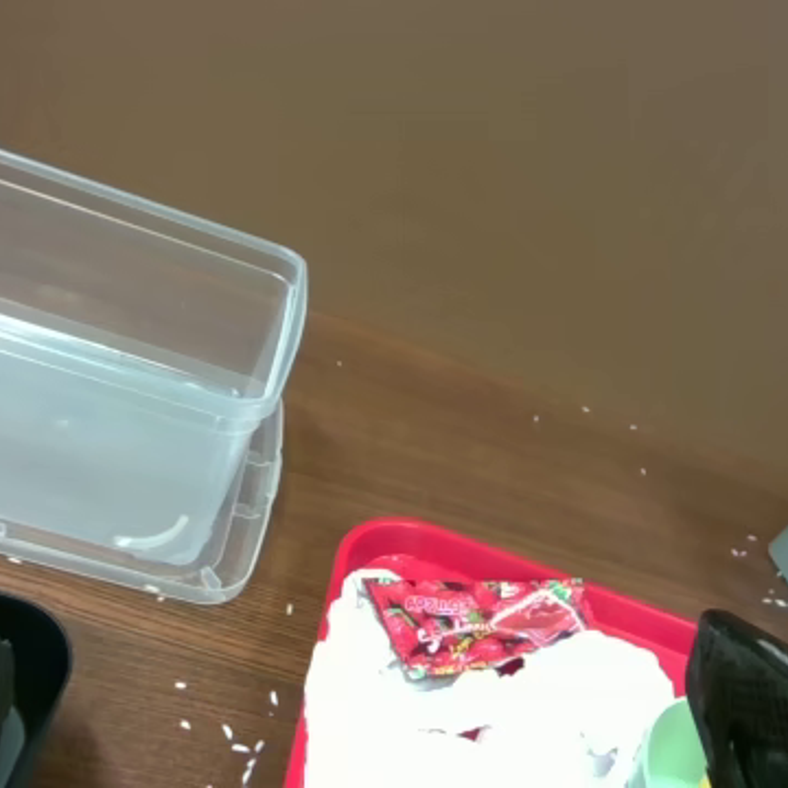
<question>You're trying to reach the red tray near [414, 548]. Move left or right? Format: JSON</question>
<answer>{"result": "right"}</answer>
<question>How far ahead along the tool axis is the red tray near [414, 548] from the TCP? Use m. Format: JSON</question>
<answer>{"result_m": 0.237}</answer>
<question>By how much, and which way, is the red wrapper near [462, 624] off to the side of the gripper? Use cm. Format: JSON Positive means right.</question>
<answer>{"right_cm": 5.4}</answer>
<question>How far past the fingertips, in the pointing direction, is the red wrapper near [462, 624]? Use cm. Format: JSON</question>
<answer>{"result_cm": 18.2}</answer>
